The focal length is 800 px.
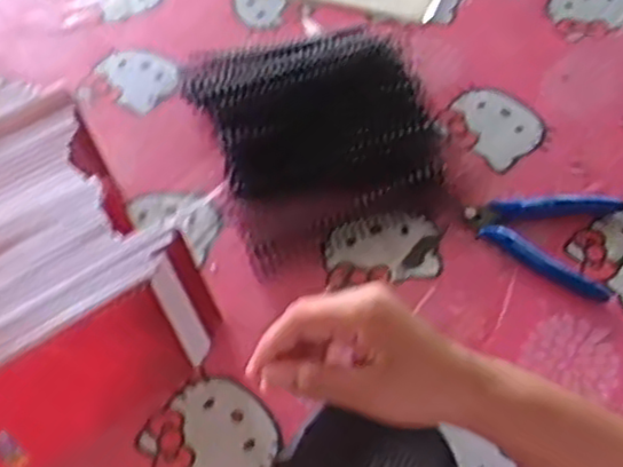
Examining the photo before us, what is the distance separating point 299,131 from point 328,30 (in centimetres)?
15.1

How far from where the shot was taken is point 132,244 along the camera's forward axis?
0.488 metres

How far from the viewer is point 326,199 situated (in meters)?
0.578

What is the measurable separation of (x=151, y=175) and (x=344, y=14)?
0.231 meters

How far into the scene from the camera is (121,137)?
0.645m

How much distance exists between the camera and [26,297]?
0.476 m

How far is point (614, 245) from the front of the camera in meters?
0.551

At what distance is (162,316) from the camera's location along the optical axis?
1.630 feet

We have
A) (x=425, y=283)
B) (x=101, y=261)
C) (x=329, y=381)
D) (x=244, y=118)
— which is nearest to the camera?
(x=329, y=381)

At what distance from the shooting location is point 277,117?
59.5 centimetres

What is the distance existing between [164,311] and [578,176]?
0.317 meters

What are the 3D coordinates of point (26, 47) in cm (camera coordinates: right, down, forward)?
(-25.2, -16.5, 71.9)

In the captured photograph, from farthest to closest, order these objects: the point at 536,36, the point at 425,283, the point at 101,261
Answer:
the point at 536,36
the point at 425,283
the point at 101,261

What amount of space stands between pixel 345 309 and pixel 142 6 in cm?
45.0

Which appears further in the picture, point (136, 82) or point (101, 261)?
point (136, 82)

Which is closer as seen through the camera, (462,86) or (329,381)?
(329,381)

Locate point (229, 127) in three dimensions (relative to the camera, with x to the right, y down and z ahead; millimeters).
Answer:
(-61, -79, 596)

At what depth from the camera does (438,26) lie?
687 millimetres

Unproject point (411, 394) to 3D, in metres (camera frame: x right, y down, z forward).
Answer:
(0.051, 0.082, 0.404)

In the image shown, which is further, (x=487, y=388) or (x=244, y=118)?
(x=244, y=118)

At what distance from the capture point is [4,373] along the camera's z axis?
0.455 metres

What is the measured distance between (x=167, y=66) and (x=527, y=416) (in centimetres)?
43.3

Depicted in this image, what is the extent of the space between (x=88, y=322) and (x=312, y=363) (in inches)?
5.73
